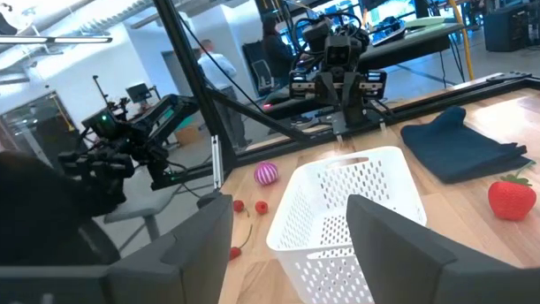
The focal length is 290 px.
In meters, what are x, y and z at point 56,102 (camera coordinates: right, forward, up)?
(-3.409, 4.495, 0.796)

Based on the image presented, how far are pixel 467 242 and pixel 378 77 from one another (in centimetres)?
34.8

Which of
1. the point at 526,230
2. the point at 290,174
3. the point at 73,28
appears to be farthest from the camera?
the point at 73,28

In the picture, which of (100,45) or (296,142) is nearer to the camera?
(296,142)

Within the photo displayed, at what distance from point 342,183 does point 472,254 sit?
1.129 feet

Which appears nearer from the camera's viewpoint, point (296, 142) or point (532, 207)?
point (532, 207)

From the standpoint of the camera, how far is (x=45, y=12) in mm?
3850

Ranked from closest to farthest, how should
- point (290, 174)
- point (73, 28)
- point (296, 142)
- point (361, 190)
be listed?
point (361, 190) → point (290, 174) → point (296, 142) → point (73, 28)

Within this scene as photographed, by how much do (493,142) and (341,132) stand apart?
32.5 cm

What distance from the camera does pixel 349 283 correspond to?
25.3 cm

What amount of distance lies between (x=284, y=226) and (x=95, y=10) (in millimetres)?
5133

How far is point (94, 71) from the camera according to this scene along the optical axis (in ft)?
14.992

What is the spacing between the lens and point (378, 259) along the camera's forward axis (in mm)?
82

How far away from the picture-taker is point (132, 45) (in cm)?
465.6

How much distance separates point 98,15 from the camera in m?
4.200

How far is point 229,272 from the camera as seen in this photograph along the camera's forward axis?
1.303 feet

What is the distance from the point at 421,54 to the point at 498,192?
0.786m

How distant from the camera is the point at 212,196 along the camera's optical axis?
669 millimetres

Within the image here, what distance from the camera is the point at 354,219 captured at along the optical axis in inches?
3.86

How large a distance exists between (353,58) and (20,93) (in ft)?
18.245

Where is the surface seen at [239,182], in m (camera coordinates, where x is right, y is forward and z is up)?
(-0.073, 0.701, -0.075)

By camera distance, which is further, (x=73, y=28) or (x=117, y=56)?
(x=117, y=56)

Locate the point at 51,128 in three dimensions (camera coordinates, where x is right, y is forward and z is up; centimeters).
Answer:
(-348.5, 449.8, 37.4)
